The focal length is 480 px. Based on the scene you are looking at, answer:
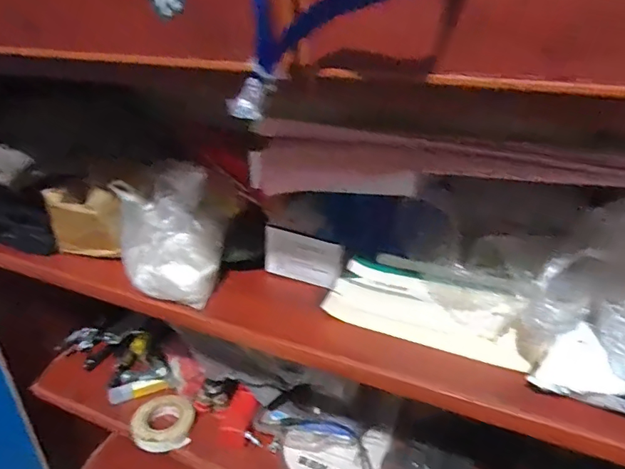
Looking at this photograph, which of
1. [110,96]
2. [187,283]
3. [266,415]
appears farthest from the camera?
[266,415]

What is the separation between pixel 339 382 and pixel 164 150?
392mm

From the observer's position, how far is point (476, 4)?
0.23m

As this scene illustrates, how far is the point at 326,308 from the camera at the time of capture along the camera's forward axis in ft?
1.55

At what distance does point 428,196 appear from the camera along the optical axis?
1.527 ft

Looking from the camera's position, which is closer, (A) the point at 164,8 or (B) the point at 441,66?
(B) the point at 441,66

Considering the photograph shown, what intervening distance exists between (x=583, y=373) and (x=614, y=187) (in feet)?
0.51

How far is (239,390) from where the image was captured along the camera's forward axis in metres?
0.65

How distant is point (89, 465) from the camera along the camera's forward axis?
2.799ft

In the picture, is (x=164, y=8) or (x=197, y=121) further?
(x=197, y=121)

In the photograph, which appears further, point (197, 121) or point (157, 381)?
point (157, 381)

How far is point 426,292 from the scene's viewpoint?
443 millimetres

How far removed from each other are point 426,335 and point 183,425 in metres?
0.38

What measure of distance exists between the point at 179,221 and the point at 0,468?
2.043 feet

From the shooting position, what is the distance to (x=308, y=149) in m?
0.48

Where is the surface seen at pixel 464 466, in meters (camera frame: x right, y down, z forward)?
(0.176, 0.270, 0.543)

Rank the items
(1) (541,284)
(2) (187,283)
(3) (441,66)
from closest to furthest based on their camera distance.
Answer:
(3) (441,66) → (1) (541,284) → (2) (187,283)

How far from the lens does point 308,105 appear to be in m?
0.59

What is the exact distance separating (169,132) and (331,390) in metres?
0.41

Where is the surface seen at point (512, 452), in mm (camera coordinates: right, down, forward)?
(244, 266, 572)

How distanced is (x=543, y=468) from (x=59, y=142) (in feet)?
2.22

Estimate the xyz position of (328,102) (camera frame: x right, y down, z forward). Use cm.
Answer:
(1.9, -16.1, 59.0)

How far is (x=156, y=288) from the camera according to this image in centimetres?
48.5
